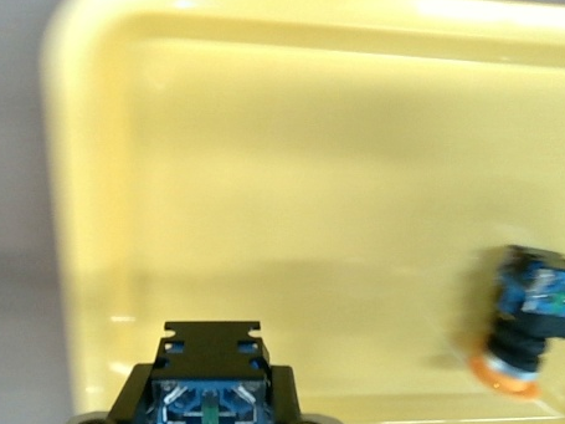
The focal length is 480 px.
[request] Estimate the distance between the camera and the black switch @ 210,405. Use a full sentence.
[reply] Measured from the camera, the black switch @ 210,405 is 13.2 centimetres away.
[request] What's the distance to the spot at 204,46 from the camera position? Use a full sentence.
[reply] The spot at 204,46 is at a depth of 20.4 centimetres.
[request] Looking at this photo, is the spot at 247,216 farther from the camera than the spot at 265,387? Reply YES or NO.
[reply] YES
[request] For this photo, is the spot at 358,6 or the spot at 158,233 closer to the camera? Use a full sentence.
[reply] In this photo, of the spot at 358,6 and the spot at 158,233, the one closer to the camera is the spot at 358,6.
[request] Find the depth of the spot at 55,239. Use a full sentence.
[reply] Looking through the camera, the spot at 55,239 is about 22.6 centimetres away.
